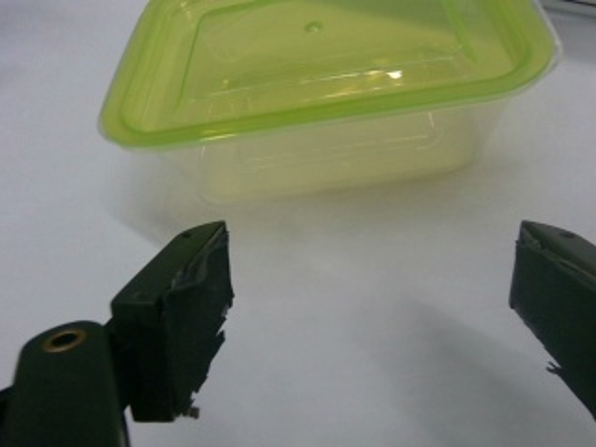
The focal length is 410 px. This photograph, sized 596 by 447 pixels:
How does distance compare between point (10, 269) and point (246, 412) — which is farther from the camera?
point (10, 269)

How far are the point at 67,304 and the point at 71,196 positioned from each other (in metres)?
0.060

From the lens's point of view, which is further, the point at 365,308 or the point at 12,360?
the point at 12,360

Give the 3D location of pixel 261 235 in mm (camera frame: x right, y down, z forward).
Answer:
(-14, 5, 170)

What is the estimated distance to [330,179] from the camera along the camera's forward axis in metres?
0.179

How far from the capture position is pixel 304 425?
0.423ft

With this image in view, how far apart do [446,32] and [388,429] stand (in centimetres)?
20.0

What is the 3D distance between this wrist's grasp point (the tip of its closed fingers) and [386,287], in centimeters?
3.9

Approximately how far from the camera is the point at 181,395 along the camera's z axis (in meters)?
0.073

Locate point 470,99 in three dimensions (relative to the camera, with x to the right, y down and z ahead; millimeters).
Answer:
(53, -38, 120)

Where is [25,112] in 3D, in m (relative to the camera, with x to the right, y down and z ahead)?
(-0.162, -0.066, 0.257)

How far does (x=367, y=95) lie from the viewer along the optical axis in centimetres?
12.7

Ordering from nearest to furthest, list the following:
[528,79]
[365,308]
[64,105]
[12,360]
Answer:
[528,79] < [365,308] < [12,360] < [64,105]

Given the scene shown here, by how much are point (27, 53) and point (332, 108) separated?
270 millimetres

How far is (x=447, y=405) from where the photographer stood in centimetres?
11.9

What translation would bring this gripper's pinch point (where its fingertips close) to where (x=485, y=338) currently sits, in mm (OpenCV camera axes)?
(41, 31, 15)

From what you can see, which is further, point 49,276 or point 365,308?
point 49,276

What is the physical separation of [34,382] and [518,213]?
0.151 metres

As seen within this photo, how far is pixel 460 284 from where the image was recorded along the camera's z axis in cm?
13.8

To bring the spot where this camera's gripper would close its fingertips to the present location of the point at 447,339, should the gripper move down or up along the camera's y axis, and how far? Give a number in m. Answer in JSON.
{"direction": "down", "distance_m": 0.032}

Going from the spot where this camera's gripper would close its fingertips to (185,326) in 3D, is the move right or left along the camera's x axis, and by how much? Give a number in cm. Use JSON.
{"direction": "left", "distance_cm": 4.0}

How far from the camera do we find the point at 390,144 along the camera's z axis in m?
0.182

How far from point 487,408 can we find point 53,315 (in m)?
0.166

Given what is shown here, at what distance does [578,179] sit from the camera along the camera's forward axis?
0.148 m

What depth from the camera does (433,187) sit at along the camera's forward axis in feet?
0.535

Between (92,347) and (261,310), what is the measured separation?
90 mm

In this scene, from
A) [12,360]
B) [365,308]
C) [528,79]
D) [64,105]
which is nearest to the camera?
[528,79]
